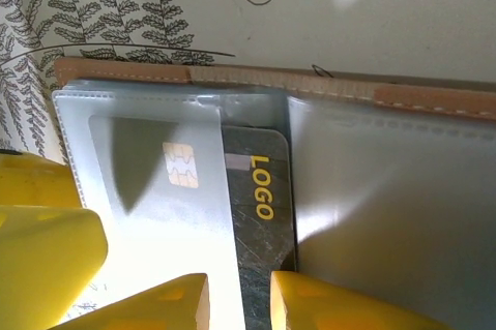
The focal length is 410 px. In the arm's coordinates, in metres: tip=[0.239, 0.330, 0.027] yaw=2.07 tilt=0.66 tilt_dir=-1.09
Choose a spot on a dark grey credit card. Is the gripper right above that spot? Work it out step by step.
Dark grey credit card: at (257, 153)
Going straight down, the gripper lands at: (256, 276)
Error right in the picture ≈ 0.002 m
Error up in the picture ≈ 0.034 m
Picture right, in the arm's axes = (cos(yaw), sin(yaw)) = (cos(2.07), sin(2.07)) = (-0.479, 0.878)
Picture up, in the arm's axes = (-sin(yaw), cos(yaw)) = (-0.878, -0.479)
Move = error right × picture right + error up × picture up = 0.002 × (-0.479, 0.878) + 0.034 × (-0.878, -0.479) = (-0.031, -0.015) m
Target = tip + move = (0.239, 0.330) + (-0.031, -0.015) = (0.208, 0.315) m
Length of the move = √((-0.031)² + (-0.015)²) = 0.034 m
Lined up (within 0.02 m)? 0.034 ≥ 0.02, so no
